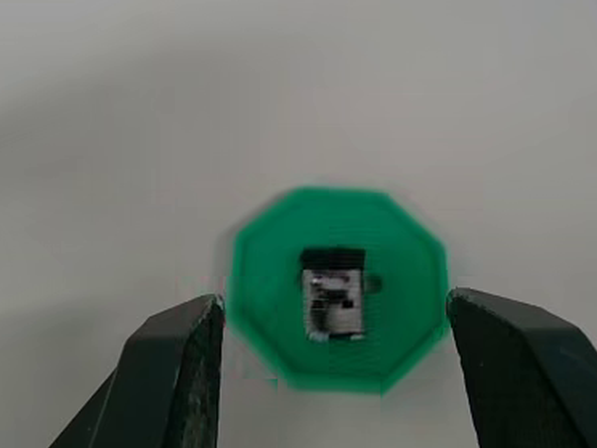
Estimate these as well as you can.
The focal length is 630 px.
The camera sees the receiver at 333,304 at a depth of 5.2 inches.
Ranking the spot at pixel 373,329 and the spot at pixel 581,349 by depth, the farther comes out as the spot at pixel 373,329.
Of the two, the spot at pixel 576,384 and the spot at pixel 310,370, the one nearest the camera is the spot at pixel 576,384.
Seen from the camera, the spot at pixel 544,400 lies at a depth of 2.7 inches.
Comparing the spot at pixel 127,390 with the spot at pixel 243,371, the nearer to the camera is the spot at pixel 127,390.
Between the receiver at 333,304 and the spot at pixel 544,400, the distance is 2.6 inches.
